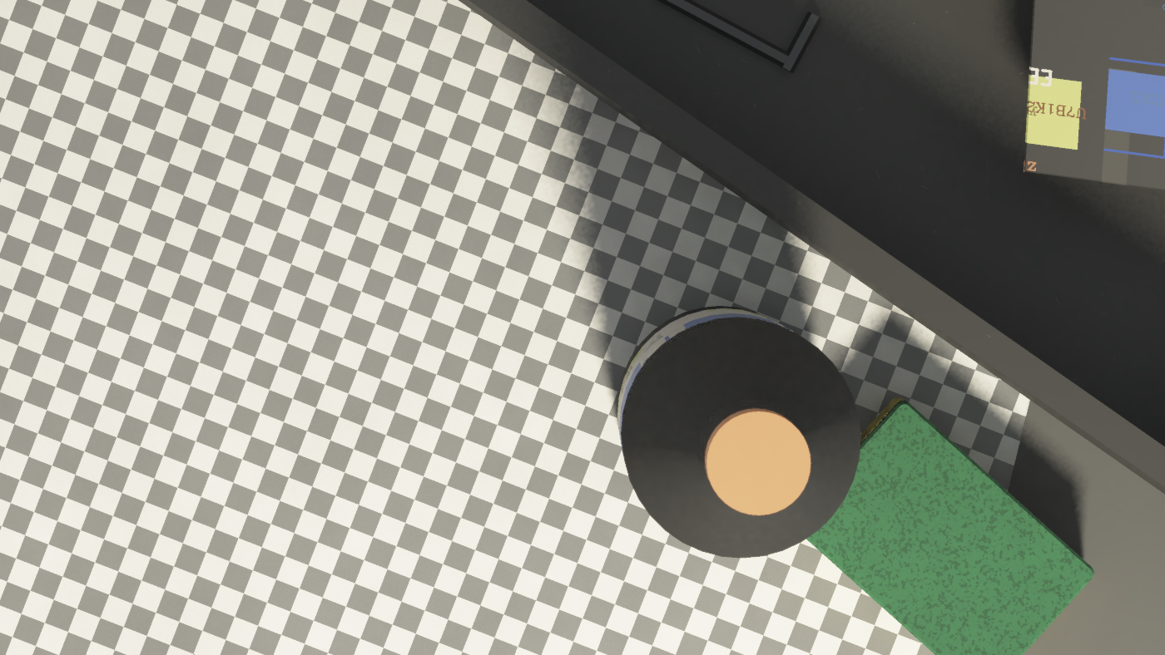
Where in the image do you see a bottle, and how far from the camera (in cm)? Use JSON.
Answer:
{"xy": [736, 432], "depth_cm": 109.7}

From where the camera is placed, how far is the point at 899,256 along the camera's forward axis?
139.3cm

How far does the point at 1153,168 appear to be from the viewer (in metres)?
1.333

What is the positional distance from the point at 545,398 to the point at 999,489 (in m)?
0.169

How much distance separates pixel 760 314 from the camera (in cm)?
139.4

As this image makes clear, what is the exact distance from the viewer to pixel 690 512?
46.78 inches

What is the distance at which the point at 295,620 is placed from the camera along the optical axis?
140.0 centimetres

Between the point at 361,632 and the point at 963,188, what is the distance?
275 mm

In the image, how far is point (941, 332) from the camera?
1.341 metres

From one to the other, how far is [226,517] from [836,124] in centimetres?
26.6

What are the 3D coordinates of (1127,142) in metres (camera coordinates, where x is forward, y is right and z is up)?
(1.332, 0.191, 0.065)

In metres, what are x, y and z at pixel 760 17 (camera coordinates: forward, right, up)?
(1.390, 0.065, 0.114)

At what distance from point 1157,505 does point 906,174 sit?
153 millimetres

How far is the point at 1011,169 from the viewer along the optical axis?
1392 mm

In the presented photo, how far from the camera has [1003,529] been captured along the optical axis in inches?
53.91
